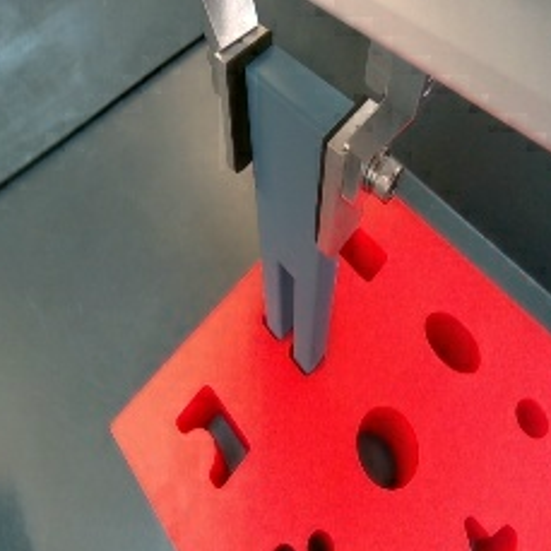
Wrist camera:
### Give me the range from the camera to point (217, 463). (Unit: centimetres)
Roughly 22.1 centimetres from the viewpoint.

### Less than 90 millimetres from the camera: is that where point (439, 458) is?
no

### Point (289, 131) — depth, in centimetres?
Depth: 12.4 centimetres.

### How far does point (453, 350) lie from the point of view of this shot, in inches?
10.2 inches from the camera.

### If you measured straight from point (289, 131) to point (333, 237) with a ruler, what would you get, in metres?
They're about 0.030 metres apart.

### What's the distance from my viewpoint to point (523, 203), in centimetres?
It's 29.7 centimetres away.

